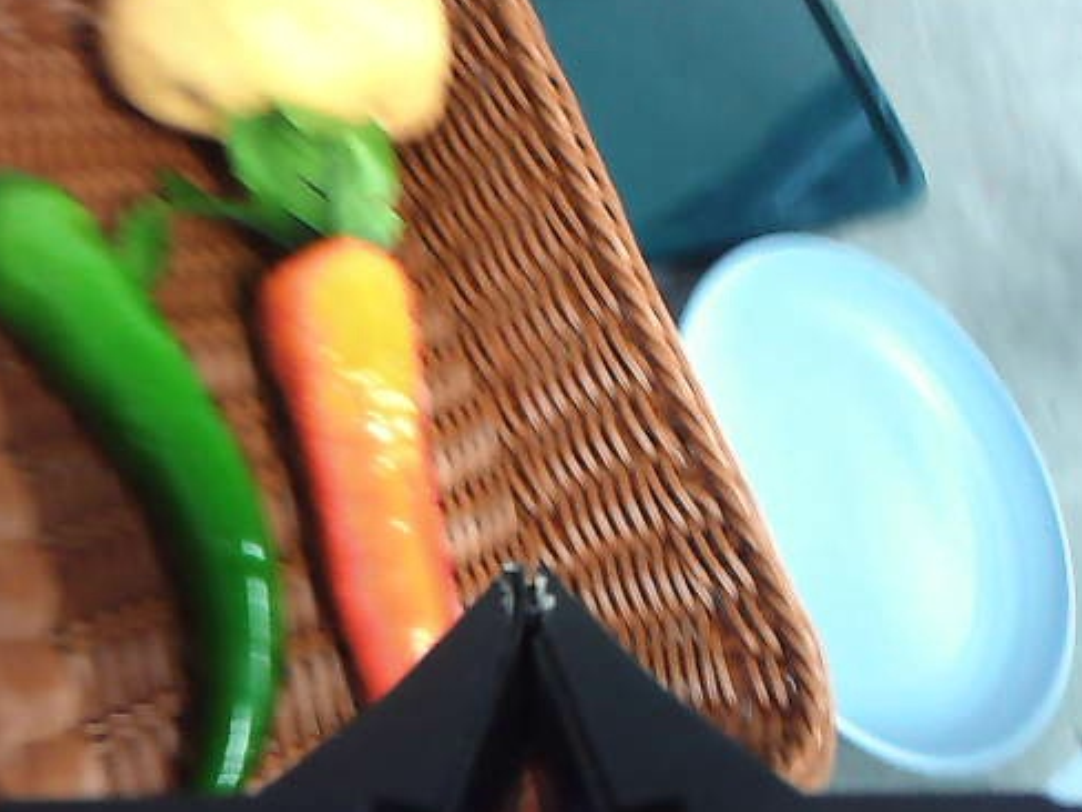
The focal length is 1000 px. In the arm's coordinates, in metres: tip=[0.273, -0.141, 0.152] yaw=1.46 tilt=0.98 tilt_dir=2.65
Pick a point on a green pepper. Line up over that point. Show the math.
Green pepper: at (136, 431)
Going straight down, the gripper lands at: (270, 756)
Offset right in the picture ≈ -0.042 m
Offset up in the picture ≈ 0.065 m
Picture right, in the arm's axes = (cos(yaw), sin(yaw)) = (cos(1.46), sin(1.46)) = (0.111, 0.994)
Picture up, in the arm's axes = (-sin(yaw), cos(yaw)) = (-0.994, 0.111)
Move = offset right · picture right + offset up · picture up = -0.042 · (0.111, 0.994) + 0.065 · (-0.994, 0.111) = (-0.069, -0.035) m
New position = tip + move = (0.273, -0.141) + (-0.069, -0.035) = (0.204, -0.176) m
Length of the move = √((-0.069)² + (-0.035)²) = 0.077 m
Already lined up (within 0.02 m)? 0.077 ≥ 0.02, so no
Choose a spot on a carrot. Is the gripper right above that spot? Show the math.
Carrot: at (358, 451)
Going straight down, the gripper lands at: (270, 756)
Offset right in the picture ≈ 0.007 m
Offset up in the picture ≈ 0.070 m
Picture right, in the arm's axes = (cos(yaw), sin(yaw)) = (cos(1.46), sin(1.46)) = (0.111, 0.994)
Picture up, in the arm's axes = (-sin(yaw), cos(yaw)) = (-0.994, 0.111)
Move = offset right · picture right + offset up · picture up = 0.007 · (0.111, 0.994) + 0.070 · (-0.994, 0.111) = (-0.069, 0.015) m
New position = tip + move = (0.273, -0.141) + (-0.069, 0.015) = (0.204, -0.126) m
Length of the move = √((-0.069)² + 0.015²) = 0.071 m
Lined up (within 0.02 m)? 0.071 ≥ 0.02, so no
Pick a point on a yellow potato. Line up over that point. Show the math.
Yellow potato: at (278, 9)
Going straight down, the gripper lands at: (270, 756)
Offset right in the picture ≈ -0.035 m
Offset up in the picture ≈ 0.166 m
Picture right, in the arm's axes = (cos(yaw), sin(yaw)) = (cos(1.46), sin(1.46)) = (0.111, 0.994)
Picture up, in the arm's axes = (-sin(yaw), cos(yaw)) = (-0.994, 0.111)
Move = offset right · picture right + offset up · picture up = -0.035 · (0.111, 0.994) + 0.166 · (-0.994, 0.111) = (-0.169, -0.016) m
New position = tip + move = (0.273, -0.141) + (-0.169, -0.016) = (0.104, -0.157) m
Length of the move = √((-0.169)² + (-0.016)²) = 0.170 m
Already lined up (within 0.02 m)? 0.170 ≥ 0.02, so no
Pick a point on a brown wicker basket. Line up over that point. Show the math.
Brown wicker basket: at (621, 422)
Going straight down, the gripper lands at: (270, 756)
Offset right in the picture ≈ 0.081 m
Offset up in the picture ≈ 0.094 m
Picture right, in the arm's axes = (cos(yaw), sin(yaw)) = (cos(1.46), sin(1.46)) = (0.111, 0.994)
Picture up, in the arm's axes = (-sin(yaw), cos(yaw)) = (-0.994, 0.111)
Move = offset right · picture right + offset up · picture up = 0.081 · (0.111, 0.994) + 0.094 · (-0.994, 0.111) = (-0.084, 0.091) m
New position = tip + move = (0.273, -0.141) + (-0.084, 0.091) = (0.189, -0.050) m
Length of the move = √((-0.084)² + 0.091²) = 0.124 m
Already lined up (within 0.02 m)? 0.124 ≥ 0.02, so no
